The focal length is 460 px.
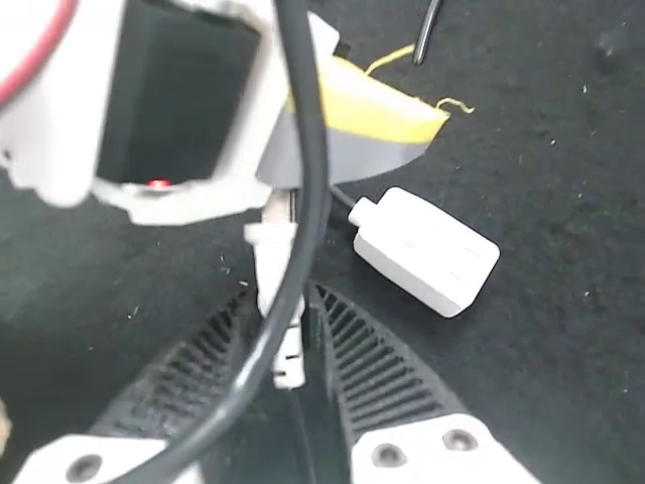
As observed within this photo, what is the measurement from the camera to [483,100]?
0.219m

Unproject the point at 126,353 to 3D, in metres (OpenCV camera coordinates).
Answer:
(-0.068, 0.043, 0.165)

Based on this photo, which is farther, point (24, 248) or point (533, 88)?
point (533, 88)

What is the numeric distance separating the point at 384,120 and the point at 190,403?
0.072 m

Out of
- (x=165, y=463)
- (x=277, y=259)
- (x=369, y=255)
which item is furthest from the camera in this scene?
(x=369, y=255)

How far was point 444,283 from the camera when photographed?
159 mm

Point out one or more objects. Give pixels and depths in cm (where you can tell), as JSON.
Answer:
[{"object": "thick black cable", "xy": [306, 151]}, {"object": "white plug", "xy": [268, 258], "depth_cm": 12.1}]

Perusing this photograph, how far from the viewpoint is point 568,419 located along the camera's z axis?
162 millimetres

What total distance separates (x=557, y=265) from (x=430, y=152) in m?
0.070

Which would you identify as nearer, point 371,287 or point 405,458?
point 405,458

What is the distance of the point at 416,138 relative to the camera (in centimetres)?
11.4

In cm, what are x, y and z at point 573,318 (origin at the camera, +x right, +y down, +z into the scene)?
(9.9, 3.2, 17.7)

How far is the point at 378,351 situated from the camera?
3.94 inches

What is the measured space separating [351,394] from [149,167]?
57 mm

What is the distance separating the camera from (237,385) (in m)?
0.087

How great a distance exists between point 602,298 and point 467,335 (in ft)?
0.189

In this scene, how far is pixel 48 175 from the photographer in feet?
0.256

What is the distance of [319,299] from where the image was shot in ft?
0.399
